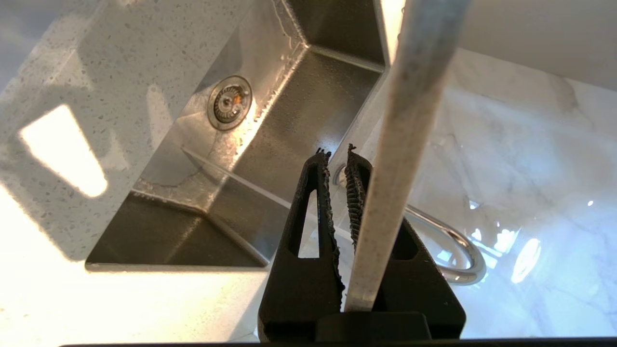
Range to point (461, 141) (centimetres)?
71.2
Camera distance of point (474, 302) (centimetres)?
61.7
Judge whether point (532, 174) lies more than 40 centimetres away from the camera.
yes
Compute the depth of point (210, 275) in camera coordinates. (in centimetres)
44.8
